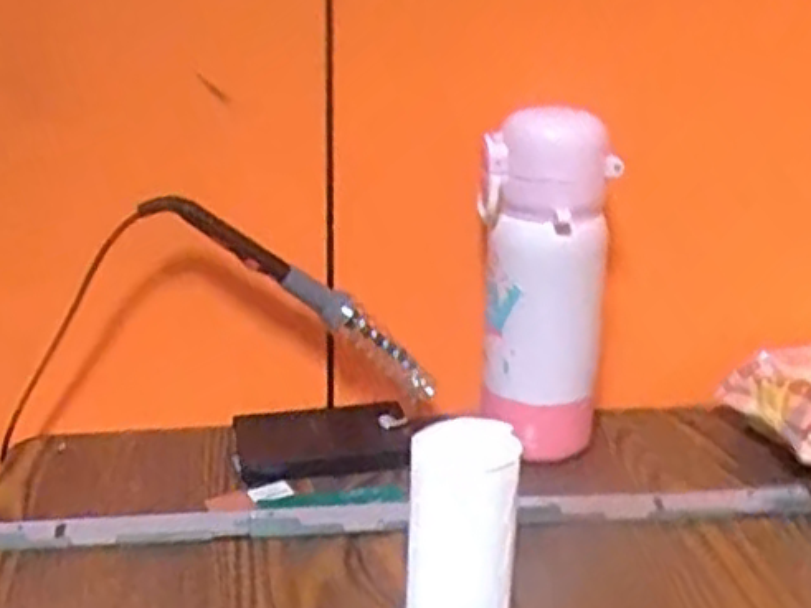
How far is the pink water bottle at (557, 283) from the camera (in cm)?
58.6
